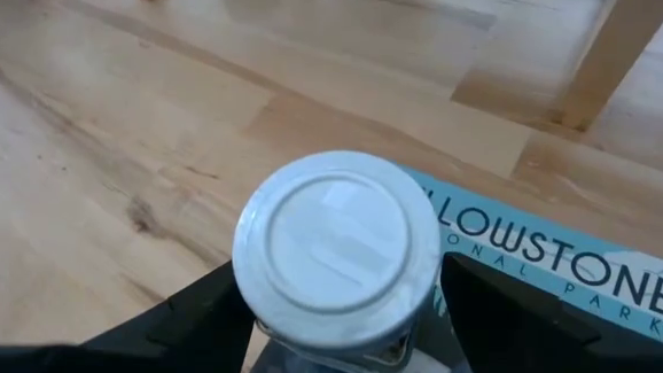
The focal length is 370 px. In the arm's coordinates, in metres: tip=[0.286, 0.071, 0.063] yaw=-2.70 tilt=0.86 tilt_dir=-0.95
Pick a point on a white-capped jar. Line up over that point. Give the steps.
White-capped jar: at (337, 250)
Where the gripper would land: (355, 268)
Gap right in the image ≈ 0.001 m
Gap up in the image ≈ -0.006 m (measured in the arm's xy plane; from this camera angle, the point appears above the landing spot)
Image right, in the arm's axes = (cos(yaw), sin(yaw)) = (cos(-2.70), sin(-2.70)) = (-0.904, -0.427)
Image up, in the arm's axes = (-sin(yaw), cos(yaw)) = (0.427, -0.904)
Move = gap right · image right + gap up · image up = 0.001 · (-0.904, -0.427) + (-0.006) · (0.427, -0.904) = (-0.003, 0.005) m
Goal = tip + move = (0.286, 0.071) + (-0.003, 0.005) = (0.283, 0.076) m
Length of the move = √((-0.003)² + 0.005²) = 0.006 m
Lined up before the move (within 0.02 m)? 0.006 < 0.02, so yes
